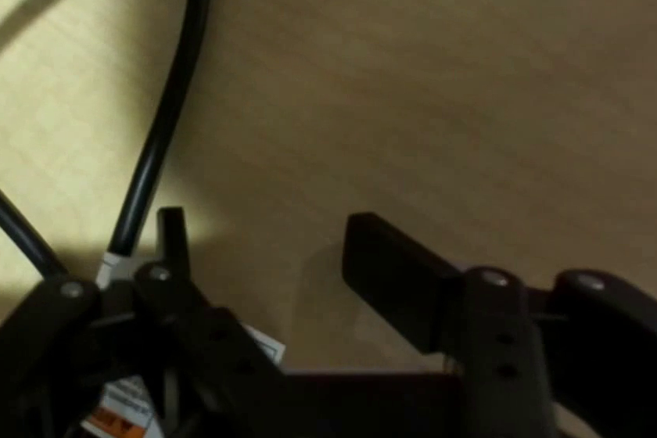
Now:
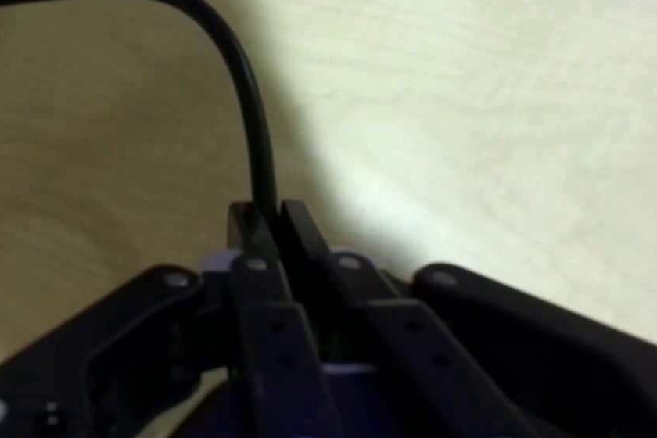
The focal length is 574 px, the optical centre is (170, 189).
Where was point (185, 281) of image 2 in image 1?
on the gripper
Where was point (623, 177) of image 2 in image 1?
out of view
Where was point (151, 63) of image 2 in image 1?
out of view
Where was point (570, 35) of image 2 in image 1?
out of view
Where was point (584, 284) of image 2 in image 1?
out of view
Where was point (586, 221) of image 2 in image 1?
out of view
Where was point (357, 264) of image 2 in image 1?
on the gripper
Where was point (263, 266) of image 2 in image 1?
on the gripper
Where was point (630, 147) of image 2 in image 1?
out of view
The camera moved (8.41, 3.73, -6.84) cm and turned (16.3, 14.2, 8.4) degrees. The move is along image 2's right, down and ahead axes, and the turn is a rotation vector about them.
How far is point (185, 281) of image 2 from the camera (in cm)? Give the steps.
Same point in image 1: it moves with the camera, so can't triangulate
Depth ≈ 12.1 cm
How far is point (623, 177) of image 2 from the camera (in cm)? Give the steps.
Same point in image 1: out of view, so can't triangulate
Depth ≈ 21.8 cm
